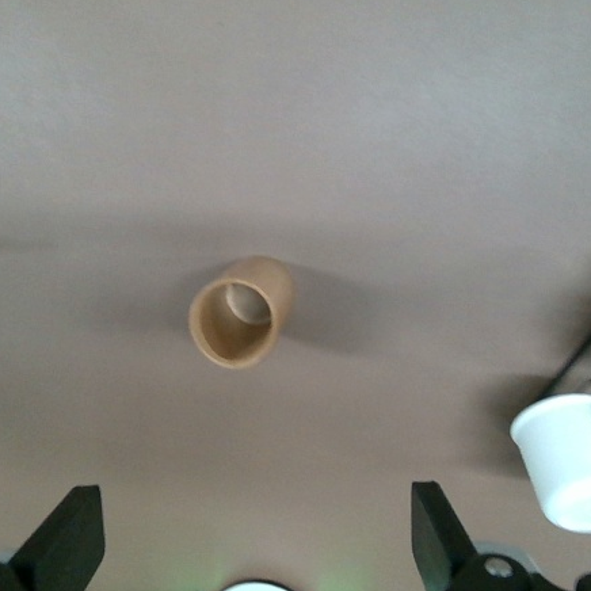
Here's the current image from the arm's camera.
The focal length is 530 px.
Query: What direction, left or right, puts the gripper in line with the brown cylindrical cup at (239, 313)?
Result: left
